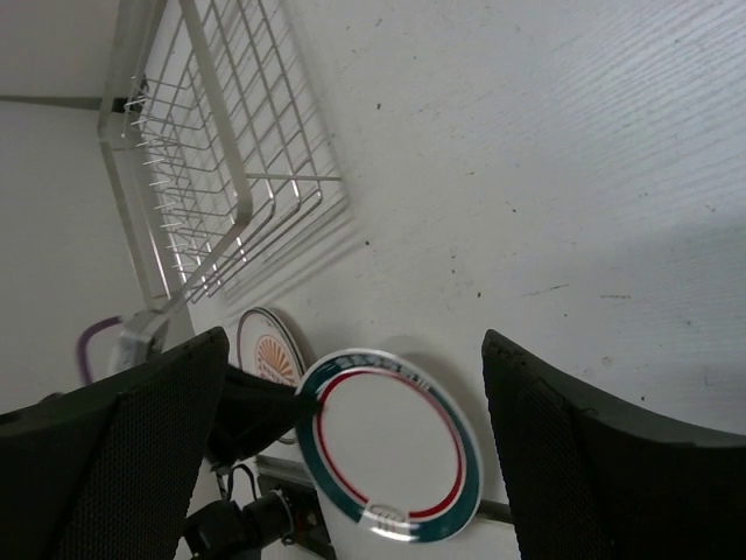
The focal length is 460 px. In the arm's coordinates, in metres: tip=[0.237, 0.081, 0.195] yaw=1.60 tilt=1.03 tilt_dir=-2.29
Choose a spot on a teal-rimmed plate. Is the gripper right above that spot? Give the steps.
Teal-rimmed plate: at (391, 449)
Where the gripper would land: (606, 264)
Gap right in the image ≈ -0.157 m
Gap up in the image ≈ -0.198 m
Image right, in the arm's axes = (cos(yaw), sin(yaw)) = (cos(1.60), sin(1.60)) = (-0.029, 1.000)
Image up, in the arm's axes = (-sin(yaw), cos(yaw)) = (-1.000, -0.029)
Move = gap right · image right + gap up · image up = -0.157 · (-0.029, 1.000) + (-0.198) · (-1.000, -0.029) = (0.203, -0.151) m
Target = tip + move = (0.237, 0.081) + (0.203, -0.151) = (0.440, -0.070) m
Length of the move = √(0.203² + (-0.151)²) = 0.253 m
Lined up (within 0.02 m)? 0.253 ≥ 0.02, so no
